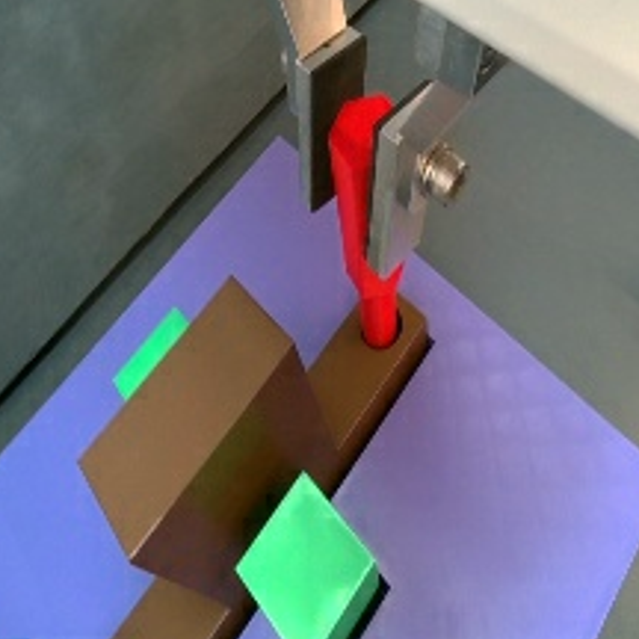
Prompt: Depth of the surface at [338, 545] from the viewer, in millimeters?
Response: Maybe 136 millimeters.

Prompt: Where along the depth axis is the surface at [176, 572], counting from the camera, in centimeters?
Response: Its depth is about 13.7 centimeters.

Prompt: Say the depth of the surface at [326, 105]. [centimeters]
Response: The depth is 13.4 centimeters.

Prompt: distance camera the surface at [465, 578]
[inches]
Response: Estimated at 7.0 inches.

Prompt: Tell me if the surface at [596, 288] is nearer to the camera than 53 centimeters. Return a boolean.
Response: true

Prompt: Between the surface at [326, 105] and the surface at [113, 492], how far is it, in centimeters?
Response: My estimate is 10.0 centimeters.

